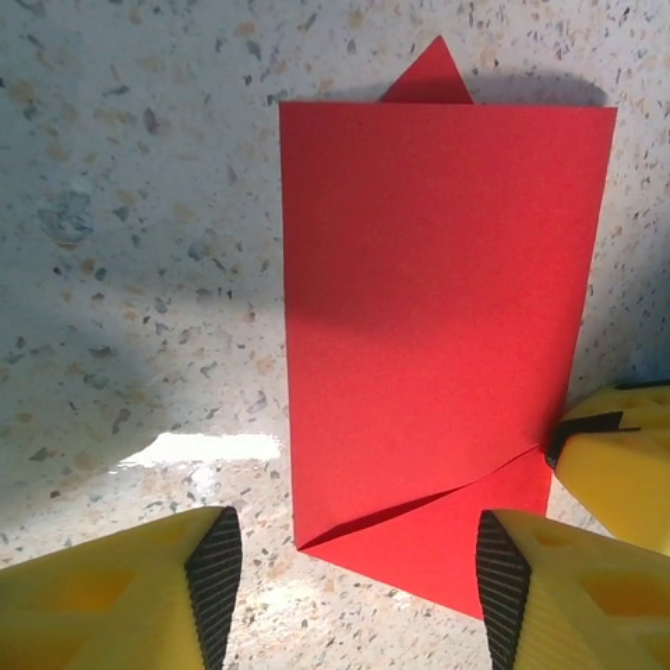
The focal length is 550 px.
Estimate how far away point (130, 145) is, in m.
0.084
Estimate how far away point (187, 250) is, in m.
0.095
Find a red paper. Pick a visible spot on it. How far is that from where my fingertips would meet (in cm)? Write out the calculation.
Where the fingertips would meet: at (357, 533), depth ≈ 9.3 cm
Red paper: at (441, 219), depth ≈ 12.1 cm
Ahead = object depth − fingertip depth = 12.1 − 9.3 = 2.8 cm
Right of the fingertips ≈ 1.9 cm
Down from the fingertips ≈ -6.0 cm
Distance = √(ahead² + right² + down²) = √(2.8² + 1.9² + (-6.0)²) = 6.9 cm
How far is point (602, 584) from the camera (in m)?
0.070
